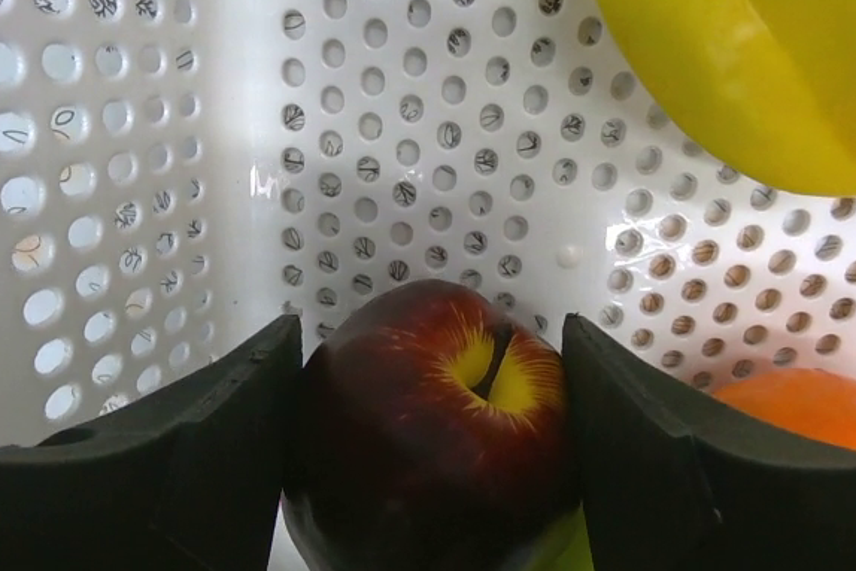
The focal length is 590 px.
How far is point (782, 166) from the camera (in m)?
0.116
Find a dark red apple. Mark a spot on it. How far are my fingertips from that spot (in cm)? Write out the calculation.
Where the fingertips would meet: pixel (434, 331), depth ~ 14.9 cm
Dark red apple: pixel (431, 480), depth ~ 10.2 cm
Ahead = object depth - fingertip depth = 10.2 - 14.9 = -4.7 cm
Right of the fingertips ~ 0.0 cm
Down from the fingertips ~ 2.0 cm
Total distance = sqrt(ahead**2 + right**2 + down**2) = sqrt((-4.7)**2 + 0.0**2 + 2.0**2) = 5.1 cm
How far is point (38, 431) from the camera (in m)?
0.118
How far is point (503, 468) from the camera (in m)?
0.107
